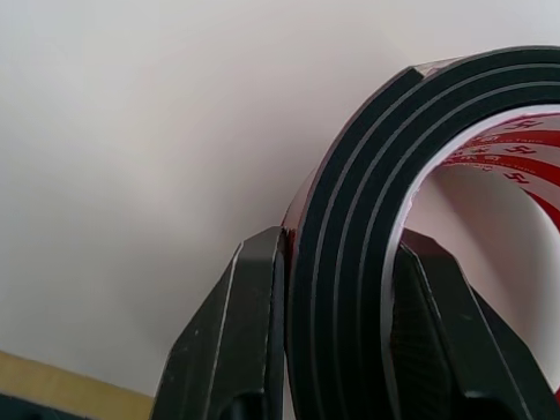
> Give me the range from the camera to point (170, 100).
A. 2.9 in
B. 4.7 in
B
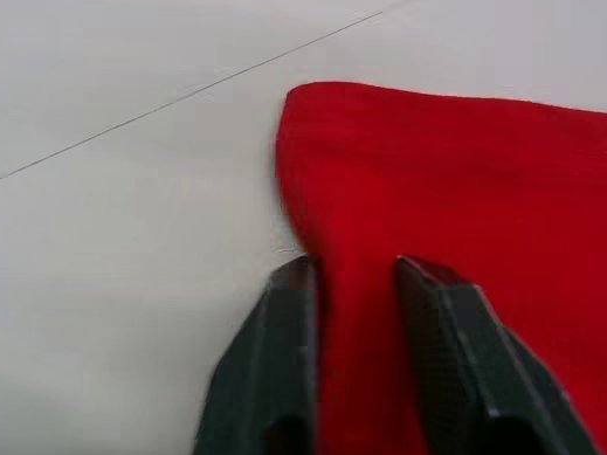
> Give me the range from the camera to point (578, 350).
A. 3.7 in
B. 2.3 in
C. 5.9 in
A
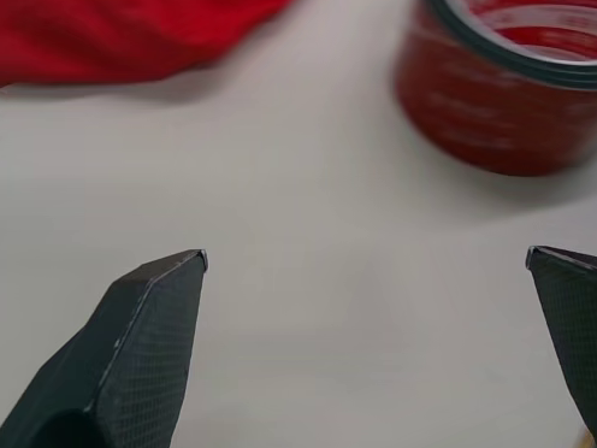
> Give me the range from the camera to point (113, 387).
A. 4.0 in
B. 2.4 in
B
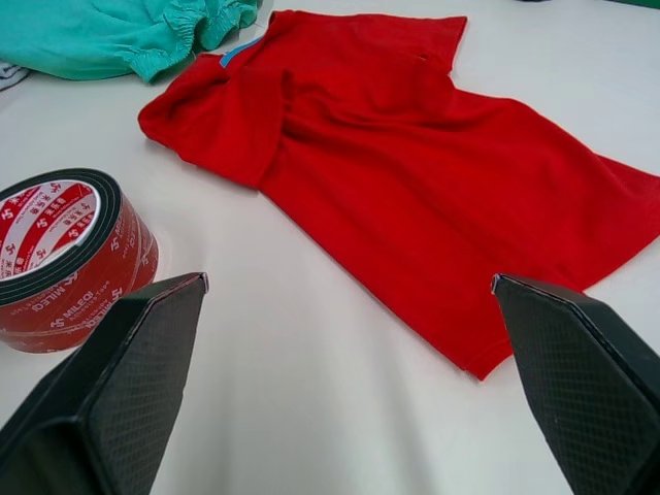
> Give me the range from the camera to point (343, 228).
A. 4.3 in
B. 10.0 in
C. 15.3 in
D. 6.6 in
B
